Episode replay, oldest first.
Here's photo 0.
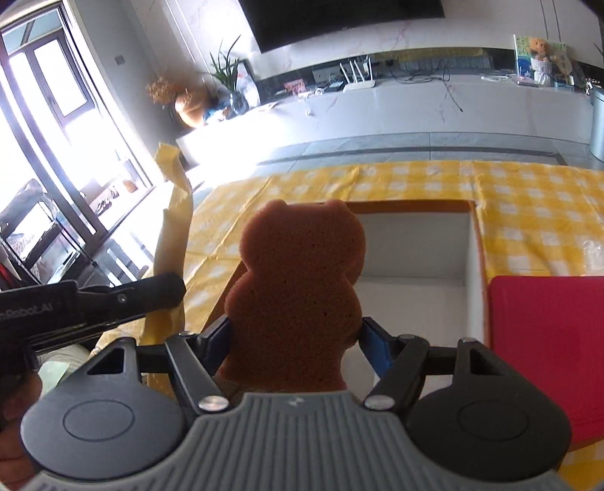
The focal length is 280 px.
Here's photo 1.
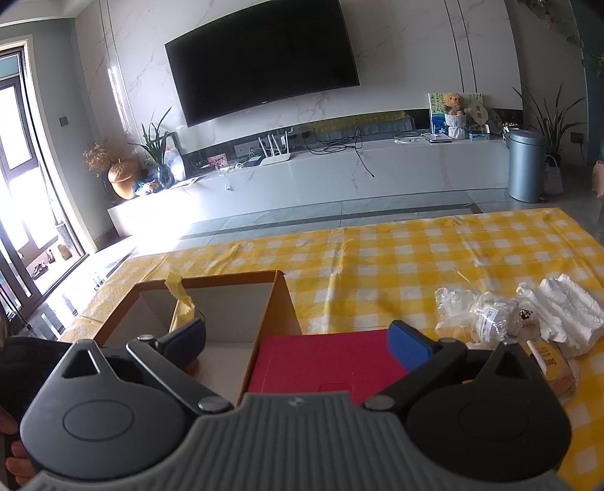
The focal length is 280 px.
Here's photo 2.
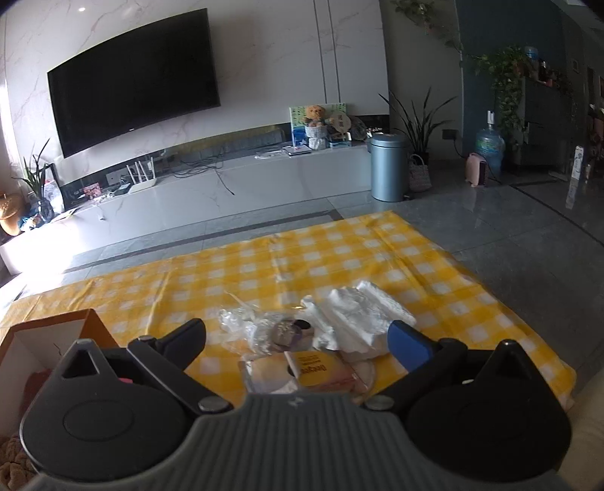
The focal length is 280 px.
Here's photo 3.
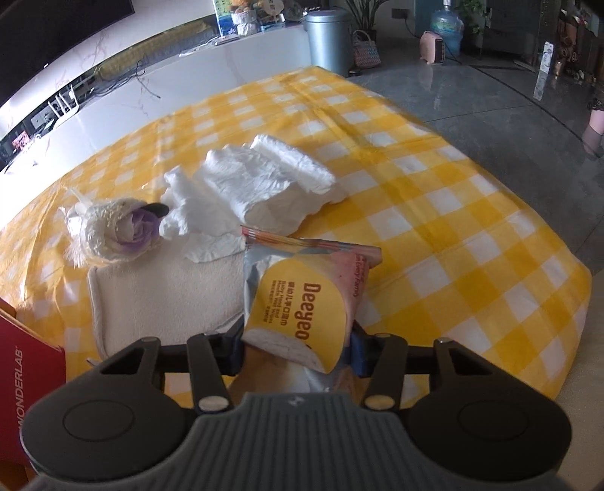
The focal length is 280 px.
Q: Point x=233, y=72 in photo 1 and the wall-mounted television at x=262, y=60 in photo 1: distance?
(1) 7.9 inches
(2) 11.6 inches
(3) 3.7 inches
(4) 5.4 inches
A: 1
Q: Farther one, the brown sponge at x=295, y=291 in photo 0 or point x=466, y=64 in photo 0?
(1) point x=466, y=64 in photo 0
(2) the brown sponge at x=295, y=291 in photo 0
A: 1
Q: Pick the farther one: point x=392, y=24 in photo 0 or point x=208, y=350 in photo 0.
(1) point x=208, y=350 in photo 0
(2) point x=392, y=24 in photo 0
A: 2
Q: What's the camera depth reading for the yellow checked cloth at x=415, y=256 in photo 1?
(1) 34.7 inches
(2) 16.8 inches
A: 2
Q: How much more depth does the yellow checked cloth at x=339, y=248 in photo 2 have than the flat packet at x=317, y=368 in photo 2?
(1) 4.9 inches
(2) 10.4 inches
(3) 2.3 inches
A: 2
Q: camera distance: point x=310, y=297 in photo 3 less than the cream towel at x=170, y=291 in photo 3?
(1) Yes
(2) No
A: 1
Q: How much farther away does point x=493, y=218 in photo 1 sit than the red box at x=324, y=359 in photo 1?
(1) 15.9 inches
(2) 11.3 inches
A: 2
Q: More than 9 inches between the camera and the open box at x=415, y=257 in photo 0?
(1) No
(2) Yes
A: 2
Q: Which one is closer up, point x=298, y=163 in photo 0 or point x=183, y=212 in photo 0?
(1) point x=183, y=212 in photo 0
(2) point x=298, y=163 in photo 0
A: 1
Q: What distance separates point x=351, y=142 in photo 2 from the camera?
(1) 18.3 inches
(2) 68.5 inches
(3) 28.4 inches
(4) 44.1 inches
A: 2
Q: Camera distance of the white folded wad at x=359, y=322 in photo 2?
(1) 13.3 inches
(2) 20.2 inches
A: 1
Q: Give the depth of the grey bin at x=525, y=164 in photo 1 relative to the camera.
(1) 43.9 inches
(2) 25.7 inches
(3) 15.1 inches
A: 1
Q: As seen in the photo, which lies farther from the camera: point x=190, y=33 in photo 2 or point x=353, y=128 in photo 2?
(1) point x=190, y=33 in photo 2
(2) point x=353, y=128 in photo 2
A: 2
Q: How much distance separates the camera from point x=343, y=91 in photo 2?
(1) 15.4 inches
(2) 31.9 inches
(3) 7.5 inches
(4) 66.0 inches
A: 4
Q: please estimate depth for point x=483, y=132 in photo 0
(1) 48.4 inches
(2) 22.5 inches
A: 1
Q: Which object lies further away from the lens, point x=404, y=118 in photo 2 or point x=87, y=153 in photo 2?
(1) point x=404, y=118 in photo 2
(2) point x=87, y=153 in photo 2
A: 1
